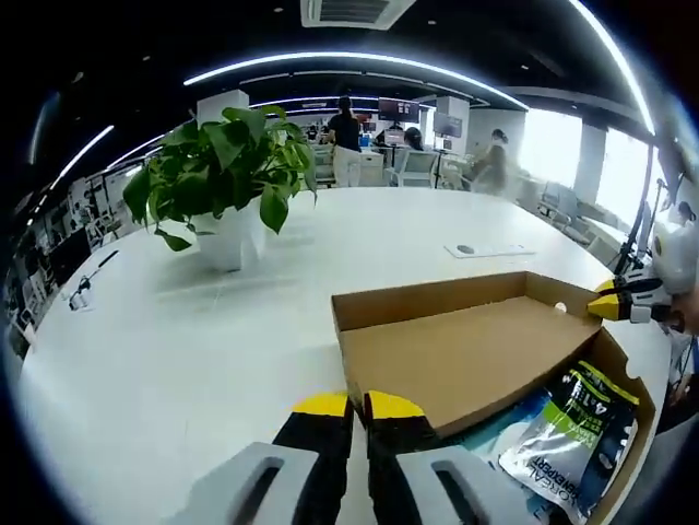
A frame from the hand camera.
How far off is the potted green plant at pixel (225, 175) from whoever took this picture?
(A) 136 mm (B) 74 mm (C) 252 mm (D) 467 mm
C
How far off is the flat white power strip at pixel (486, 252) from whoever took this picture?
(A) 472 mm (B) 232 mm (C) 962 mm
A
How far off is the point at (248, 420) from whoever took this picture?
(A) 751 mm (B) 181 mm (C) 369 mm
B
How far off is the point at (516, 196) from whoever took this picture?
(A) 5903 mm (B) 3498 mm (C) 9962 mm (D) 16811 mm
B
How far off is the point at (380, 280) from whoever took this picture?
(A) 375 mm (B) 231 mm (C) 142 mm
A
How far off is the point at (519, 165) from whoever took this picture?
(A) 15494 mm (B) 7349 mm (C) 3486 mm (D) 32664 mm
C
